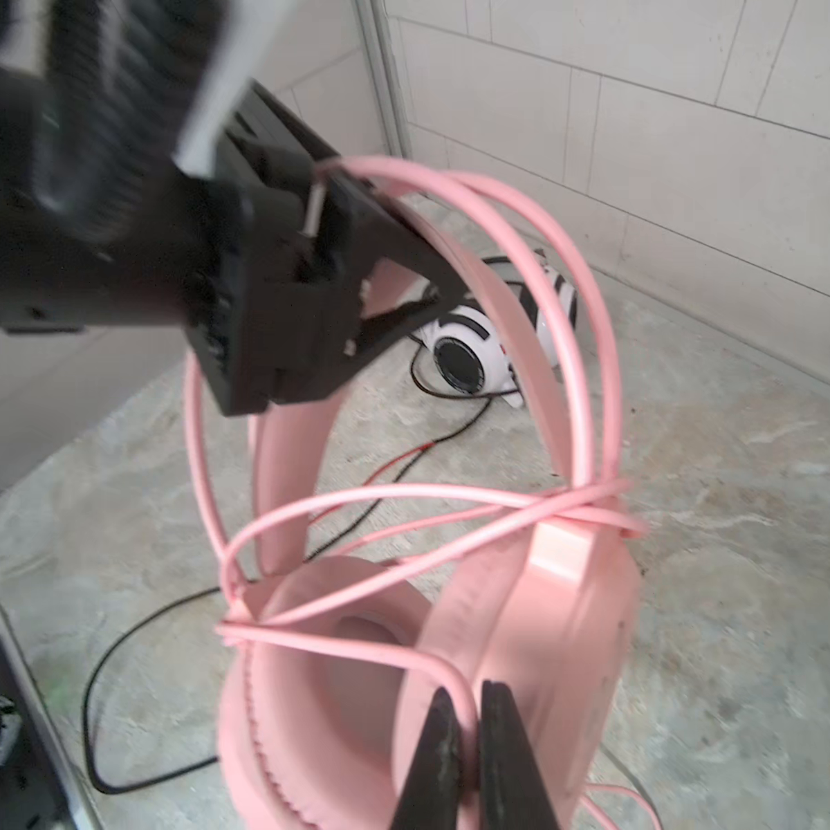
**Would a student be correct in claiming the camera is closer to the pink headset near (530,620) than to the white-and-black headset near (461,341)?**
Yes.

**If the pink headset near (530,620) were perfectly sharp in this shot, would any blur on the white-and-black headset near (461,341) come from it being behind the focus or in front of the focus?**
Behind the focus.

